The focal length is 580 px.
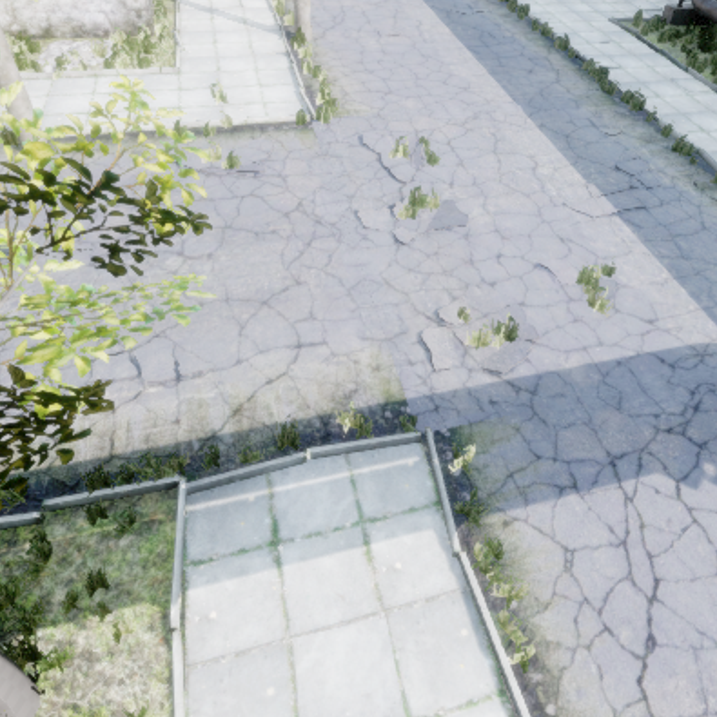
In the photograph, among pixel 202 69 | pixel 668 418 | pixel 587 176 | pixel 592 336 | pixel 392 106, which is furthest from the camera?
pixel 202 69

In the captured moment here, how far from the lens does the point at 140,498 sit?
744 cm

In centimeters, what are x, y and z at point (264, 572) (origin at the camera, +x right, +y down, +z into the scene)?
(-101, 229, 690)

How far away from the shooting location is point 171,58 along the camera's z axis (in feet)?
48.7

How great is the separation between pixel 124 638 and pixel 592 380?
669 cm

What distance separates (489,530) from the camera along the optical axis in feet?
23.6

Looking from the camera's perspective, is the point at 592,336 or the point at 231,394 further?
the point at 592,336

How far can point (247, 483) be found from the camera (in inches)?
298

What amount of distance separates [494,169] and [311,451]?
7969mm

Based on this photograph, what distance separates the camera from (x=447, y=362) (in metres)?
8.80

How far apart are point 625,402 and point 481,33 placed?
581 inches

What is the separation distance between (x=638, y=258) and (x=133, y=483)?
914 cm

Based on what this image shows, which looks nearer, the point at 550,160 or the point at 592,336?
the point at 592,336

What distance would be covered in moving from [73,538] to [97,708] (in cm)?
177

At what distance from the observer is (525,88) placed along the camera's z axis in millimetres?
15135

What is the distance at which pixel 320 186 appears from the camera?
11735mm

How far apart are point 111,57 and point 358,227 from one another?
9.35m

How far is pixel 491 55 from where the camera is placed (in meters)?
16.6

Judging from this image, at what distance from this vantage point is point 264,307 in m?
9.48

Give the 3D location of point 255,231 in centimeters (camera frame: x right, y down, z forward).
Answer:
(-190, -241, 1073)

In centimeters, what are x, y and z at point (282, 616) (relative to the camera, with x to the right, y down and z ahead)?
(-76, 263, 663)

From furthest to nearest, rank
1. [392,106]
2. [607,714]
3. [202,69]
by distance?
[202,69] → [392,106] → [607,714]
